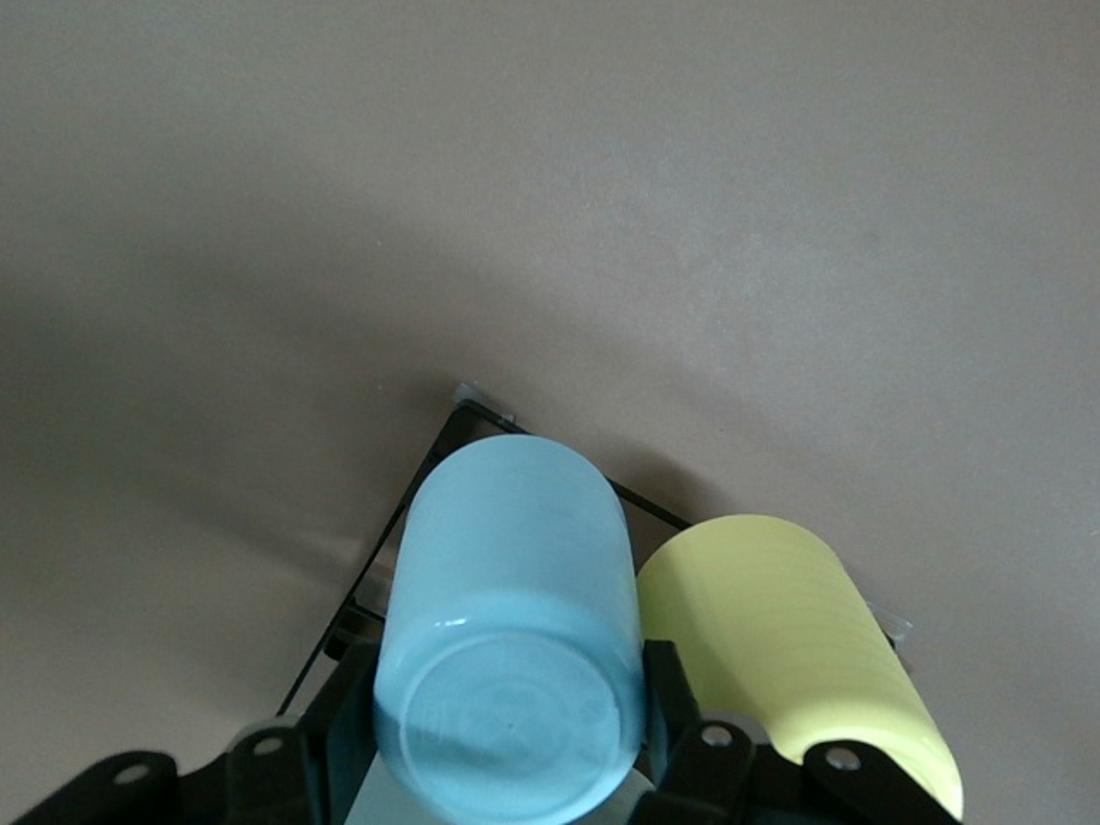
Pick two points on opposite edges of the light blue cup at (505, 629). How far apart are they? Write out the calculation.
Real size: about 5.4 cm
Edge pixels: (385, 629), (638, 629)
Size in the image = 638 - 385 = 253 px
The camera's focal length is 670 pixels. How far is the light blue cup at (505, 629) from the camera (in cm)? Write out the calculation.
Depth = focal length * real size / size in the image = 670 * 5.4 / 253 = 14.3 cm
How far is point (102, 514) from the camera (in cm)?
28.7
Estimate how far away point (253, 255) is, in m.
0.266
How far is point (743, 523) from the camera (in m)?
0.211
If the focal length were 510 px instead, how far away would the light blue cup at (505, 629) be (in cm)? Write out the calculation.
Depth = focal length * real size / size in the image = 510 * 5.4 / 253 = 10.9 cm
